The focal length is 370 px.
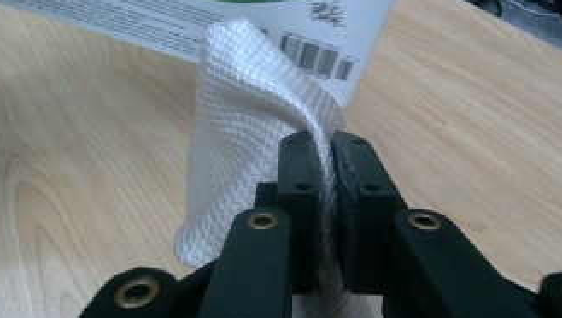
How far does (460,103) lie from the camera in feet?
1.029

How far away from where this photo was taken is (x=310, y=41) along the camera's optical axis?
146mm

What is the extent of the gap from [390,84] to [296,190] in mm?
273

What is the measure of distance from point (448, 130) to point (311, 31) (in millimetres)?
193

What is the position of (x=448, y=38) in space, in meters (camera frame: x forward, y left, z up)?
(0.376, -0.173, 0.124)

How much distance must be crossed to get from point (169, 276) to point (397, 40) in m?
0.362

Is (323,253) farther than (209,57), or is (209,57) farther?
(209,57)

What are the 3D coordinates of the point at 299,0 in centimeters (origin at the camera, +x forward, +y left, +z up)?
(13.7, -0.7, 6.0)

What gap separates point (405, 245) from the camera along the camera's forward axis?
67mm

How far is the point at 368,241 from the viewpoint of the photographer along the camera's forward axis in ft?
0.257

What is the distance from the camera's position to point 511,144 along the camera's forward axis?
0.940ft

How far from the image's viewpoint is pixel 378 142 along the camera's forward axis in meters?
0.280

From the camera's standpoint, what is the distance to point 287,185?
0.080 m

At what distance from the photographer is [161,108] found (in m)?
0.291

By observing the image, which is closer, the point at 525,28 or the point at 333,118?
the point at 333,118

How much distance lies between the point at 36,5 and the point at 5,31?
0.245 meters

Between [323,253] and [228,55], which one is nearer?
[323,253]

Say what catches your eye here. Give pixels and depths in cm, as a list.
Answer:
- white waffle-weave cloth [243,139]: 13.0 cm
